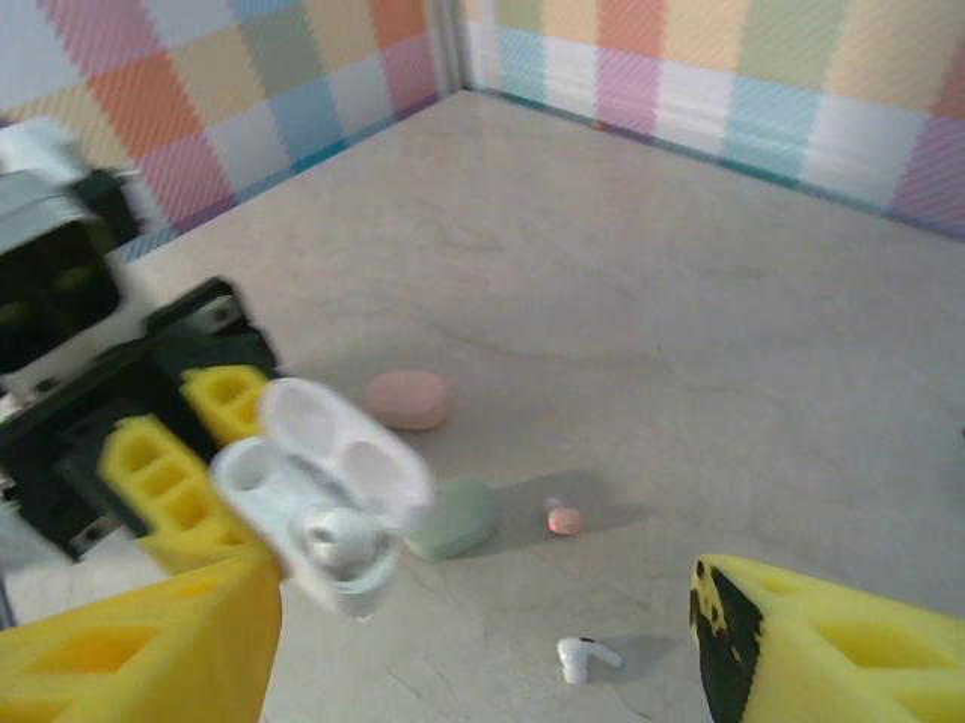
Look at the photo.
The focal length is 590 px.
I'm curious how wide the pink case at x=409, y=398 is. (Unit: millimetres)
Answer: around 61 millimetres
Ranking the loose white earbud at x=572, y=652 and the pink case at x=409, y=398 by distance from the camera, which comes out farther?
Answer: the pink case
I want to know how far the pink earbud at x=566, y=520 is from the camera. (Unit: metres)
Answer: around 0.356 metres
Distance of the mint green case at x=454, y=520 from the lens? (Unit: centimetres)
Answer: around 35.2 centimetres
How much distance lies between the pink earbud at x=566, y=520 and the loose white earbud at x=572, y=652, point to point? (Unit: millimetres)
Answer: around 75 millimetres
